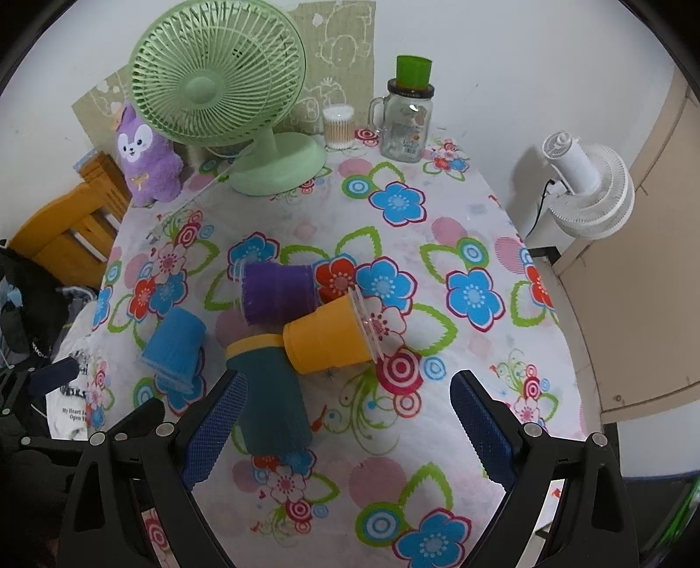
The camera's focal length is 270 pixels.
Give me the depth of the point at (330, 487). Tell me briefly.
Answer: It's 22.3 centimeters away.
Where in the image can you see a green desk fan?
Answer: (223, 92)
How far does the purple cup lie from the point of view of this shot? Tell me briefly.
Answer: Its depth is about 25.6 centimeters.
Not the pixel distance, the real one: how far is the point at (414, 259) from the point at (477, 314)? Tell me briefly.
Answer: I'd say 10.7 centimeters.
